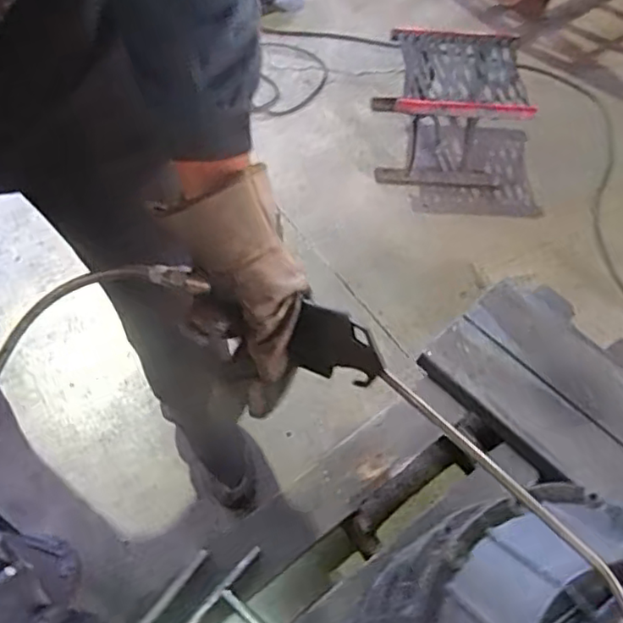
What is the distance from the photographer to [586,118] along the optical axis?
1703 mm

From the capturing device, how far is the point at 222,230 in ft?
1.573

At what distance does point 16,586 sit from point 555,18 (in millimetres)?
1900

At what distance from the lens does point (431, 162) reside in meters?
1.537

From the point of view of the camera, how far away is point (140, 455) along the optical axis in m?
1.136

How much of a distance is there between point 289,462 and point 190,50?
871mm

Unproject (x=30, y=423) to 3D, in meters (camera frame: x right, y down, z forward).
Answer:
(-0.556, 0.221, 1.143)

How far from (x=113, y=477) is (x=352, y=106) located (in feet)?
3.629

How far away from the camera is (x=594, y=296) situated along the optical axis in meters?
1.382

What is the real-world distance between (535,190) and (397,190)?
32.7 cm

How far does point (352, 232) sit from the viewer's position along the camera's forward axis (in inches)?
58.78

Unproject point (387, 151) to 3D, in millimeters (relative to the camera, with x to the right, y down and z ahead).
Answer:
(177, -399, 1592)

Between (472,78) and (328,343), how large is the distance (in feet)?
3.633

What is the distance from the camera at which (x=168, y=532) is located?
1053 millimetres

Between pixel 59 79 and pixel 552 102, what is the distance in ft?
4.862

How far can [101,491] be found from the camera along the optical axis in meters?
1.098

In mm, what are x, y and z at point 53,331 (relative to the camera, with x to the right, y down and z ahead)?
(-539, 44, 1217)

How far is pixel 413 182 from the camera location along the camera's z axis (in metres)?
1.526
